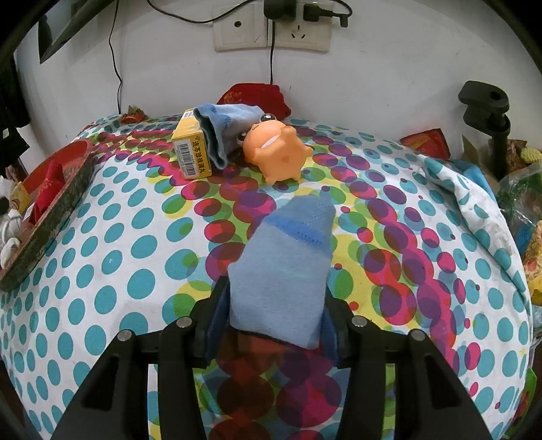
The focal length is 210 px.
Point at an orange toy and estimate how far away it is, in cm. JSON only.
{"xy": [271, 146], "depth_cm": 15.6}
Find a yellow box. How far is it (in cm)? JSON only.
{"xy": [187, 138], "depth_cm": 16.1}
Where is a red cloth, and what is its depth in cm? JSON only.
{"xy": [268, 96], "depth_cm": 23.9}
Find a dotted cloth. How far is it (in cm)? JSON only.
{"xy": [147, 240], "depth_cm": 15.0}
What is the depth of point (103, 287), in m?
0.121
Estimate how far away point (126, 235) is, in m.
0.153
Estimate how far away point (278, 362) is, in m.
0.098
